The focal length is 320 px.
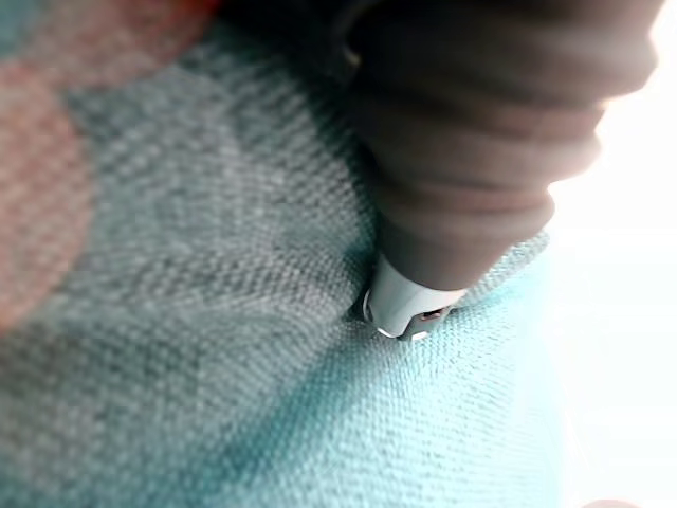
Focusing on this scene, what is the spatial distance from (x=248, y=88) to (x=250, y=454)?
0.266 ft

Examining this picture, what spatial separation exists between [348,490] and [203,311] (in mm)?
60

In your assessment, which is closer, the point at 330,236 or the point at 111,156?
the point at 111,156

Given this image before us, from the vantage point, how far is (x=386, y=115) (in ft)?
0.224

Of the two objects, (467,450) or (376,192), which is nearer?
(376,192)

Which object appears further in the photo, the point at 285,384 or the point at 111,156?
the point at 285,384

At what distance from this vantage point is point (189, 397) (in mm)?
70

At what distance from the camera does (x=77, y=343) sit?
60 millimetres

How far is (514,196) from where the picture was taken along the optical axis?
72 mm

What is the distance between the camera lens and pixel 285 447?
3.19 inches

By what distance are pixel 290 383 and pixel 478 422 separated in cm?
7.1

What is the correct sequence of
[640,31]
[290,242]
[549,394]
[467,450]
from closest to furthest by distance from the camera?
[640,31]
[290,242]
[467,450]
[549,394]

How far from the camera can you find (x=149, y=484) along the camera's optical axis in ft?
0.201

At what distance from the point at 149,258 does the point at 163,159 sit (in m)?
0.019

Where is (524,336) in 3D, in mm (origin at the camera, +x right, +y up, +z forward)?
(79, -32, 143)

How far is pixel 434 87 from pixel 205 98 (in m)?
0.044

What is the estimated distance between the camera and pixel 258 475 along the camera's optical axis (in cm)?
7.5

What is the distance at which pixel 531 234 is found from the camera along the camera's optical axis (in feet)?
0.262

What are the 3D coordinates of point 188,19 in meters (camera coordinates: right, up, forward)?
(-0.028, 0.043, 0.056)

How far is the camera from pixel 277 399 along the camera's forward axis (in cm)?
8.5

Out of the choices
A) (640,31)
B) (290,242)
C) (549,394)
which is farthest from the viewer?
(549,394)

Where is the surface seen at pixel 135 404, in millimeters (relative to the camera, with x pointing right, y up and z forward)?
(-42, -28, 64)

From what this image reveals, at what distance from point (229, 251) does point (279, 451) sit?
0.051 m
